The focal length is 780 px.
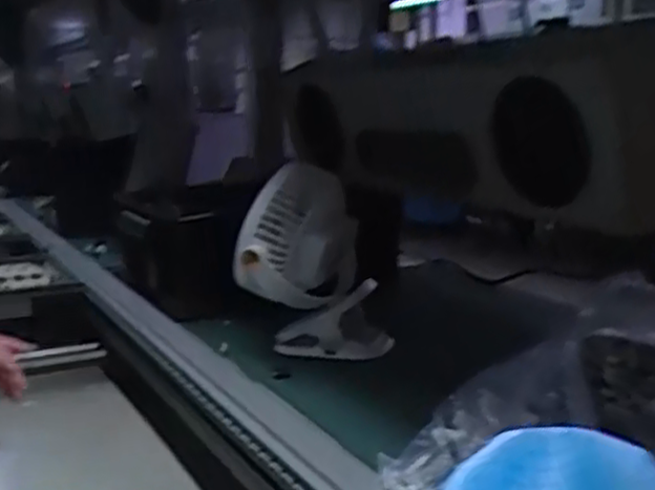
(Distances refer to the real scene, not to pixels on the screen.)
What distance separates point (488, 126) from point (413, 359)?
24.1cm

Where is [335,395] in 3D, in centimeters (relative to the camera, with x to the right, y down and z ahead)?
(0.8, 14.3, 73.8)

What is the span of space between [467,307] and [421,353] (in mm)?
70

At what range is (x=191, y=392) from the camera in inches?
28.88

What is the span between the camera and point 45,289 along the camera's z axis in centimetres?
110.7

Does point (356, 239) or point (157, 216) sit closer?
point (356, 239)

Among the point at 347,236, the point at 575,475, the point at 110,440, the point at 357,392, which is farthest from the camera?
the point at 110,440

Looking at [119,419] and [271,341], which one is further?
[119,419]

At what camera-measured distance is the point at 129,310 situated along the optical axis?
1.001 metres

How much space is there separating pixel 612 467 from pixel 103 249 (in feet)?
4.102

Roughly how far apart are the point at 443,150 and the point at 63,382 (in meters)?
0.587

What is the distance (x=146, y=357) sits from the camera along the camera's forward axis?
808 mm

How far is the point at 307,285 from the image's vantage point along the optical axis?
0.793 metres

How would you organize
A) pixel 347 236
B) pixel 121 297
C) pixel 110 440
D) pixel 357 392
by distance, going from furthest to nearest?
pixel 121 297
pixel 110 440
pixel 347 236
pixel 357 392

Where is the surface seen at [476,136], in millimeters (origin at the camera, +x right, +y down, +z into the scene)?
(148, -108, 778)

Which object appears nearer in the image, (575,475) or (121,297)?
(575,475)

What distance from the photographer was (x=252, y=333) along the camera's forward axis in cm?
89.9

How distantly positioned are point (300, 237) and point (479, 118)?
8.37 inches

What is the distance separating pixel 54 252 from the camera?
1.370 metres

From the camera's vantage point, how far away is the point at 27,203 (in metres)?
2.060

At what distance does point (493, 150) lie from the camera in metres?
0.767

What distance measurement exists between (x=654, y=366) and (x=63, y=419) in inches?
27.67

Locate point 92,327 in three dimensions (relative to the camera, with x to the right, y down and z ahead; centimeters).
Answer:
(-31.5, 11.1, 104.3)
